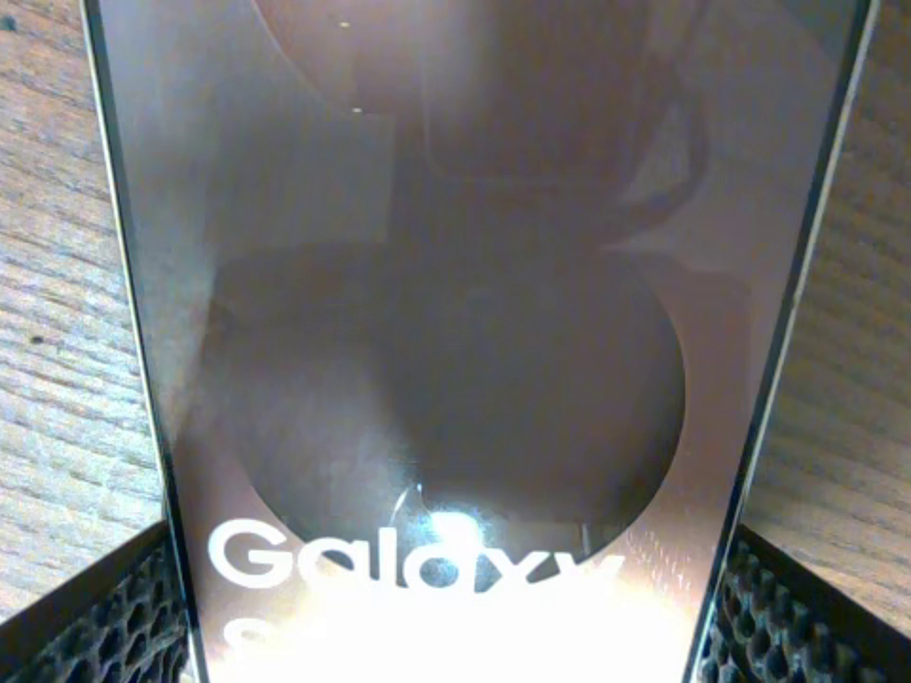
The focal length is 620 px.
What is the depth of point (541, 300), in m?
0.074
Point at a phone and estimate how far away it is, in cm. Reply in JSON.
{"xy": [471, 198], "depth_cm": 6.9}
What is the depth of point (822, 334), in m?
0.082
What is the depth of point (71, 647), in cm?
6.7
